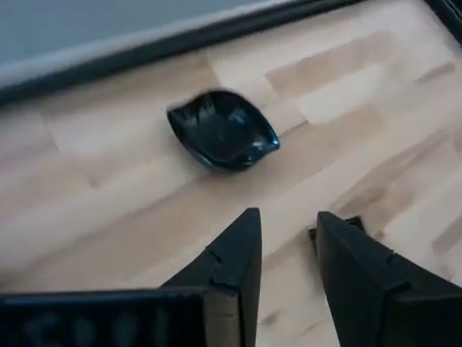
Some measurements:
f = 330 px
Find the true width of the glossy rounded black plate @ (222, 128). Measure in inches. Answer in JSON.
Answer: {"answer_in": 3.2}
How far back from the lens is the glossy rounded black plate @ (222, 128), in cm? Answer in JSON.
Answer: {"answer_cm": 32.6}
